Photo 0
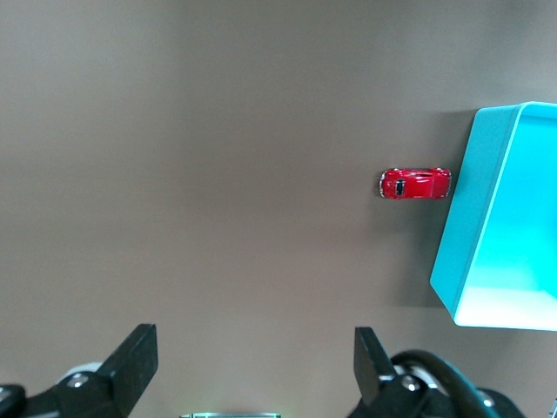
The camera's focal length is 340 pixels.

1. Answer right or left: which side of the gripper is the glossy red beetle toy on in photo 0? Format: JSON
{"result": "right"}
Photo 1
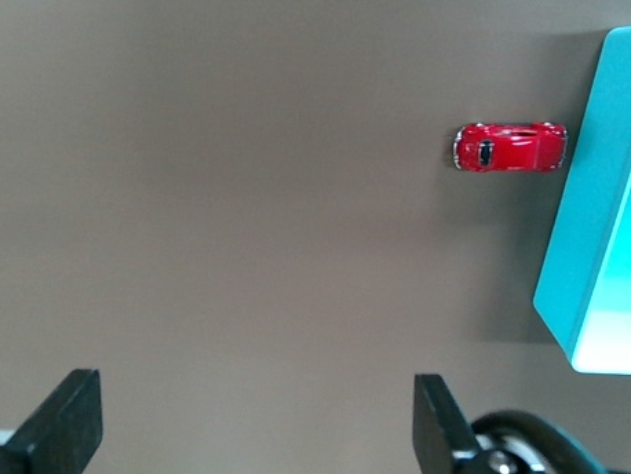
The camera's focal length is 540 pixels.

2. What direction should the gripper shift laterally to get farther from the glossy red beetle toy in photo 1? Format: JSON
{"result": "left"}
